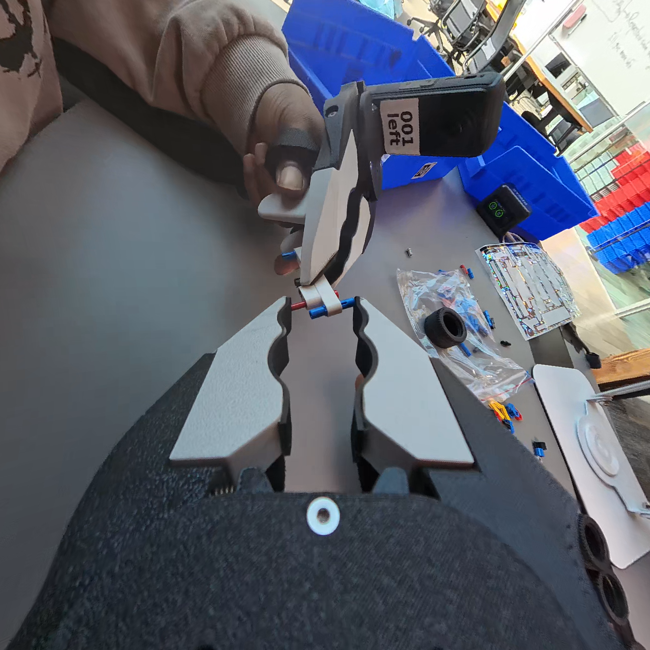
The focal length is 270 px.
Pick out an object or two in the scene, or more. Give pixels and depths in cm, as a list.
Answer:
- black tyre (446, 327): 28.8 cm
- sticker sheet (527, 288): 44.3 cm
- desk (105, 246): 18.4 cm
- red pin (299, 304): 14.5 cm
- blue pin (318, 311): 13.7 cm

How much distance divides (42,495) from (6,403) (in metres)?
0.05

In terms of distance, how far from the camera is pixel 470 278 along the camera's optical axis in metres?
0.41

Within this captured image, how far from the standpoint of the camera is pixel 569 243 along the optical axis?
11.408 ft

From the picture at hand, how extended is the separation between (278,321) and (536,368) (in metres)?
0.42

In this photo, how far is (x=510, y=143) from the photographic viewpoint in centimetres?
63.1

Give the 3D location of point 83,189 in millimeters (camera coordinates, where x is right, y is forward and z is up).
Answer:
(-171, 193, 96)

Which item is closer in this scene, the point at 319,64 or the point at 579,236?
the point at 319,64

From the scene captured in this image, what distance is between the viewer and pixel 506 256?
0.45 metres

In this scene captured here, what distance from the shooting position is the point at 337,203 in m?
0.15

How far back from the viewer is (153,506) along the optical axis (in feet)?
0.18

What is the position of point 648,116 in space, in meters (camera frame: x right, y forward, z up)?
(4.169, 3.518, 2.693)

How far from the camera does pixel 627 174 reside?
3720mm

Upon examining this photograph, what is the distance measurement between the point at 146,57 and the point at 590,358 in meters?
0.71

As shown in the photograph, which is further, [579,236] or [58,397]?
[579,236]

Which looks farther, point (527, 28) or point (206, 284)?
point (527, 28)

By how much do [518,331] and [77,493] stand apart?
499mm

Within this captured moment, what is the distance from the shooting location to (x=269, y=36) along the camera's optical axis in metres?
0.21
